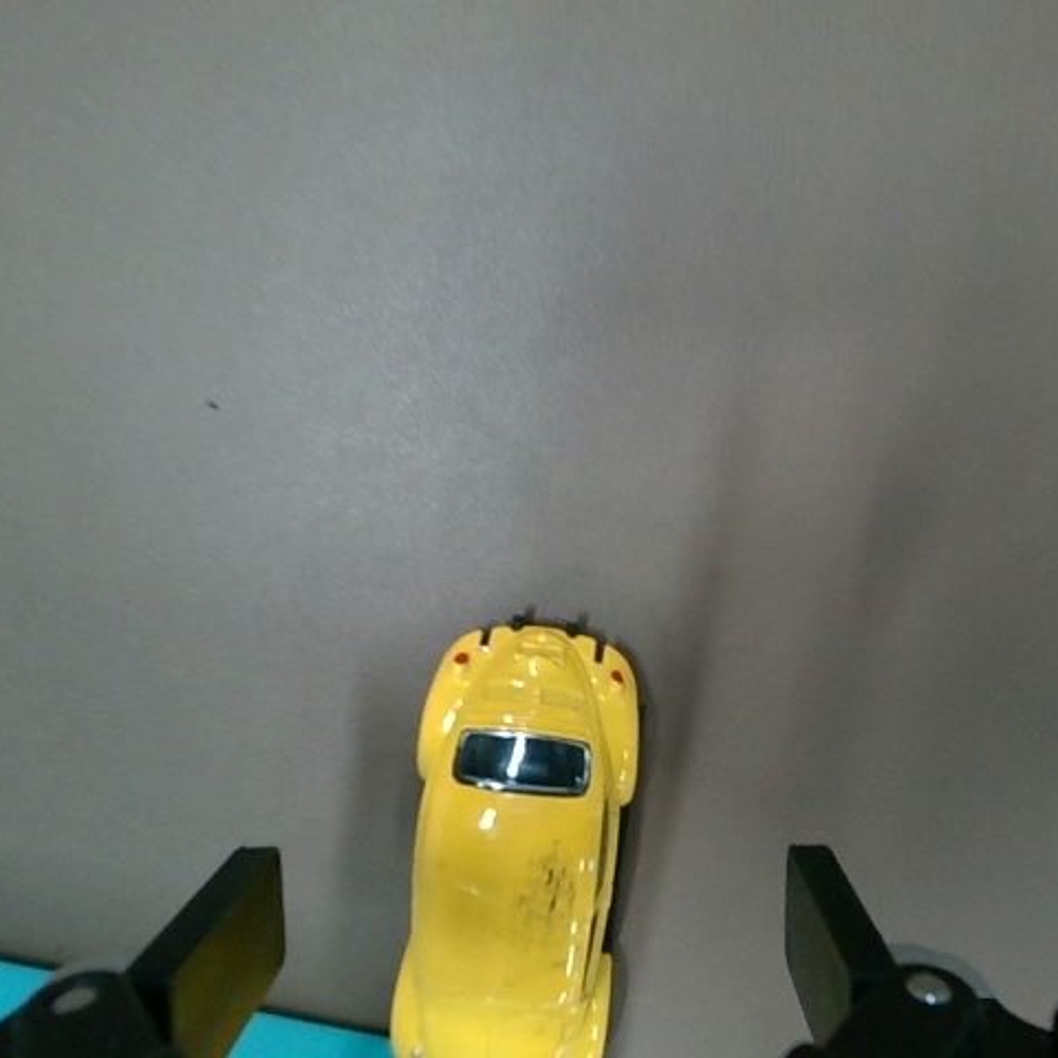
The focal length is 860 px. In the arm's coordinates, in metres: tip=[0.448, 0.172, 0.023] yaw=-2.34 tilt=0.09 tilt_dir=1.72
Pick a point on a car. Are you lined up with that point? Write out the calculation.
Car: pixel (519, 860)
Going straight down, the gripper lands at: (537, 861)
Offset right in the picture ≈ -0.004 m
Offset up in the picture ≈ 0.002 m
Picture right, in the arm's axes = (cos(yaw), sin(yaw)) = (cos(-2.34), sin(-2.34)) = (-0.696, -0.718)
Picture up, in the arm's axes = (-sin(yaw), cos(yaw)) = (0.718, -0.696)
Move = offset right × picture right + offset up × picture up = -0.004 × (-0.696, -0.718) + 0.002 × (0.718, -0.696) = (0.004, 0.001) m
Target = tip + move = (0.448, 0.172) + (0.004, 0.001) = (0.452, 0.173) m
Length of the move = √(0.004² + 0.001²) = 0.004 m
Lined up (within 0.02 m)? 0.004 < 0.02, so yes
